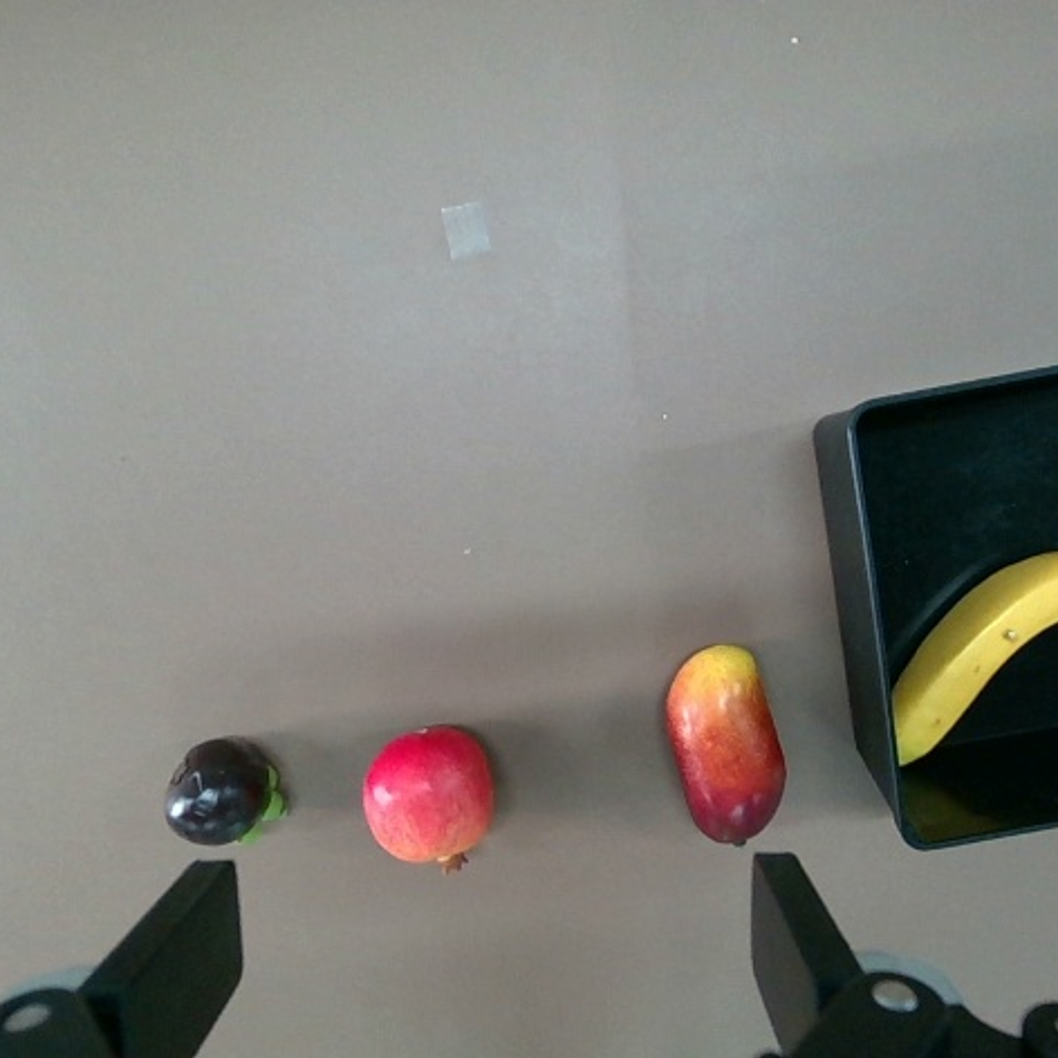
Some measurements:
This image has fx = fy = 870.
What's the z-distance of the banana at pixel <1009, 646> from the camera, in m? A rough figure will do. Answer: The camera is 0.50 meters from the banana at pixel <1009, 646>.
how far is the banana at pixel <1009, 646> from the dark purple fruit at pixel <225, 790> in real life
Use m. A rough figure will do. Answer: I'd say 0.47 meters.
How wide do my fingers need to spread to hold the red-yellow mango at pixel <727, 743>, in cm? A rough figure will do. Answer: Maybe 6 centimeters.
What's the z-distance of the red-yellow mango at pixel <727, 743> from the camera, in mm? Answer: I'd estimate 506 millimeters.
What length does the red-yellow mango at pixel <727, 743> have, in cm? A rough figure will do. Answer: Approximately 12 centimeters.
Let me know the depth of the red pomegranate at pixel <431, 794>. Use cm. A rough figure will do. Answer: Estimated at 50 centimeters.
